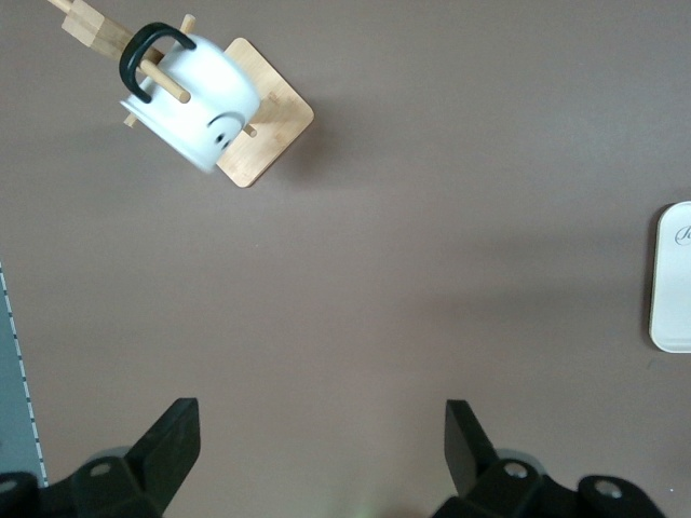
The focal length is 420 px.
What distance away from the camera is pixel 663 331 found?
0.61 metres

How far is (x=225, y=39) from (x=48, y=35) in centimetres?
28.1

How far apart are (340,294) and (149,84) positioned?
0.40 meters

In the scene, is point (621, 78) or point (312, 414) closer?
point (621, 78)

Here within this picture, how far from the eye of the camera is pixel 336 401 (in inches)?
26.91

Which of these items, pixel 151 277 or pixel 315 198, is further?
pixel 151 277

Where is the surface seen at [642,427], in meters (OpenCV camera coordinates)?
(0.454, 0.255, 0.641)

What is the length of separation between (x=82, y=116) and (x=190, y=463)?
69.6 centimetres

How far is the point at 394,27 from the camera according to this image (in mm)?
589

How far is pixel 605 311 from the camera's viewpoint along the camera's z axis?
0.62 metres

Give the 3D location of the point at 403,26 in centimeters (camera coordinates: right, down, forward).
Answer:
(7.7, -33.5, 58.8)

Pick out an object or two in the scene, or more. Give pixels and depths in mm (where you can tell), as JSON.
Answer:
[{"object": "rack", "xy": [270, 134], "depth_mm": 618}, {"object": "cup", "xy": [194, 96]}]

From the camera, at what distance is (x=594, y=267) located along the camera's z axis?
0.61m

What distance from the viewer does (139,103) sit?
0.34 m

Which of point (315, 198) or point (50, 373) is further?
point (50, 373)

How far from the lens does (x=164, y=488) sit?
0.407 feet

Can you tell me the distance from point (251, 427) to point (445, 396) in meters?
0.33

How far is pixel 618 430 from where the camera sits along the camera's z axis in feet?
2.12
